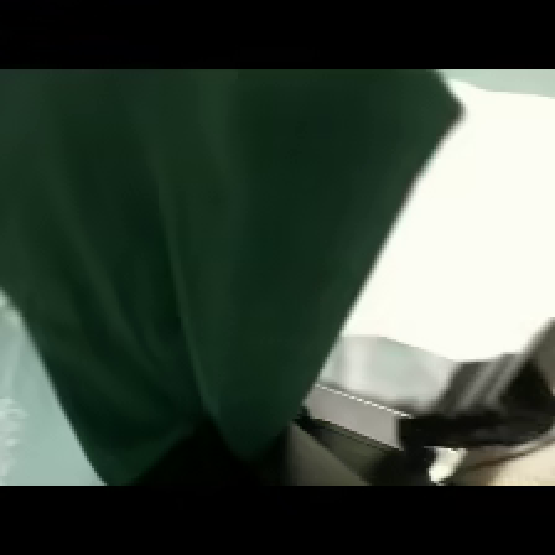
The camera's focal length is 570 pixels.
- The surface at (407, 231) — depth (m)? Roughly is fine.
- 0.40 m
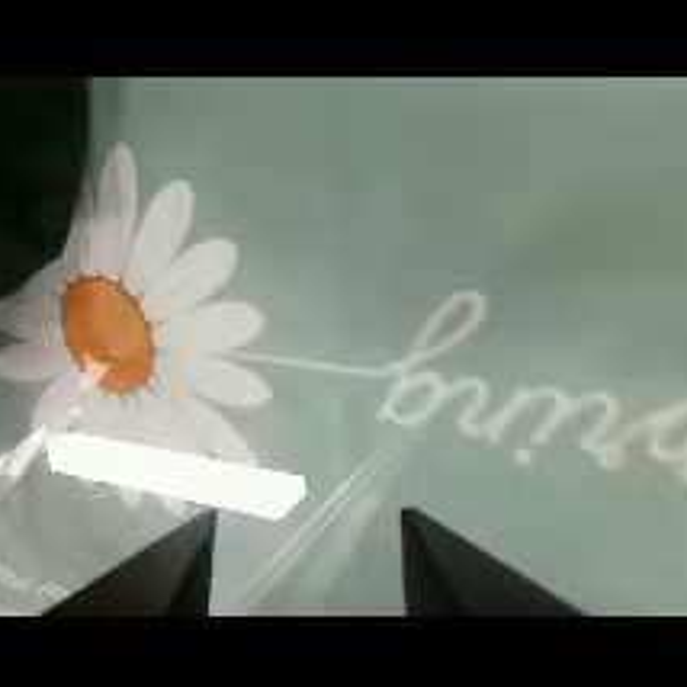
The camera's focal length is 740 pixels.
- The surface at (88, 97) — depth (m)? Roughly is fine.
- 0.22 m
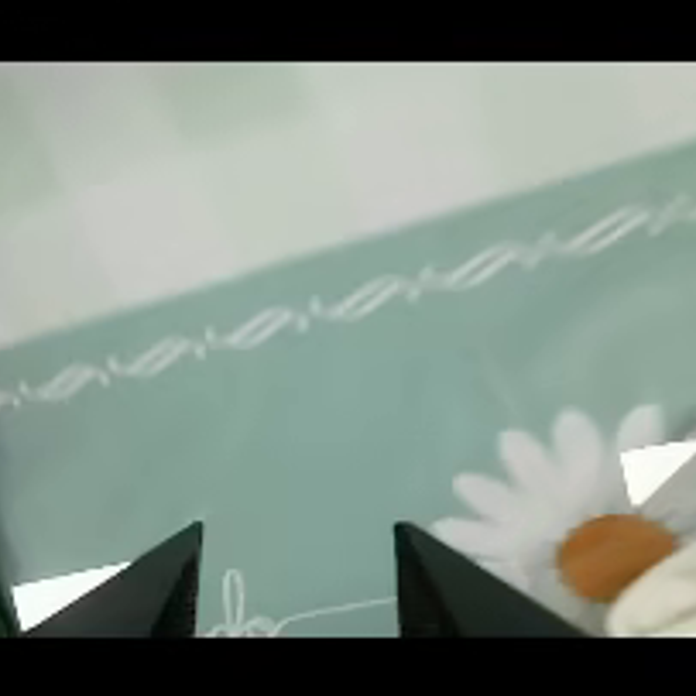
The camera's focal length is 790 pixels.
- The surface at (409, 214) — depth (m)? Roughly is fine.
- 0.26 m
